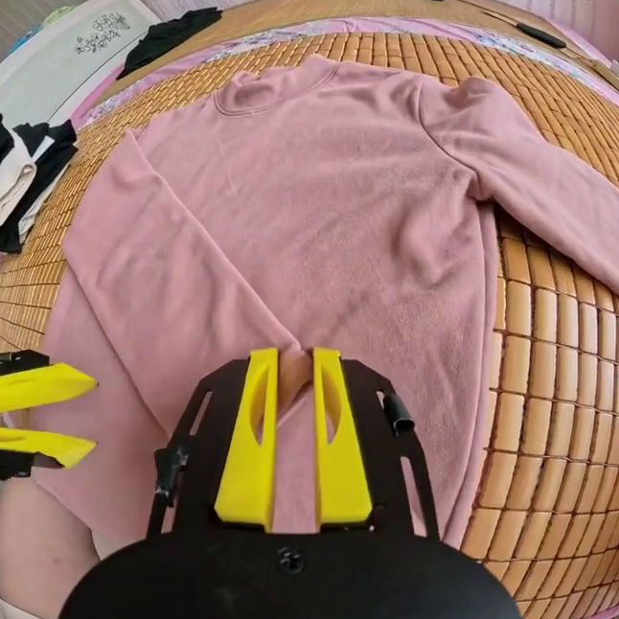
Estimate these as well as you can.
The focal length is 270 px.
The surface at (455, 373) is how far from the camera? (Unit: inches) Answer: 5.9
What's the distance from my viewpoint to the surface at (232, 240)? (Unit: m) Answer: 0.232
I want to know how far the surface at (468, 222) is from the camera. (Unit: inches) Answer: 7.2
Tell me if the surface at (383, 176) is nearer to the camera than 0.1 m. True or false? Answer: false
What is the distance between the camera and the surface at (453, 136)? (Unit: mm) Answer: 204
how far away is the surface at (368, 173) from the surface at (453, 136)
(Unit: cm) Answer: 9.1
